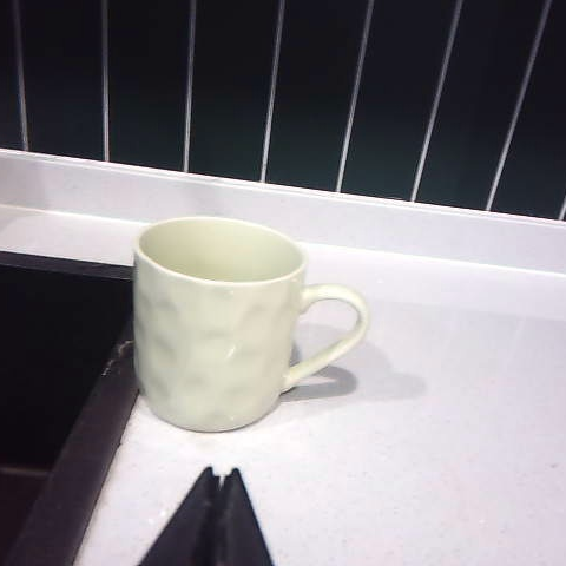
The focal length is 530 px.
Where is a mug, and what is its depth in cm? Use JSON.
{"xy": [222, 295], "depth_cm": 24.7}
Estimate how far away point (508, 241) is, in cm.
55.6
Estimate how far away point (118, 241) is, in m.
0.504
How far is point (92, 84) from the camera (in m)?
0.503
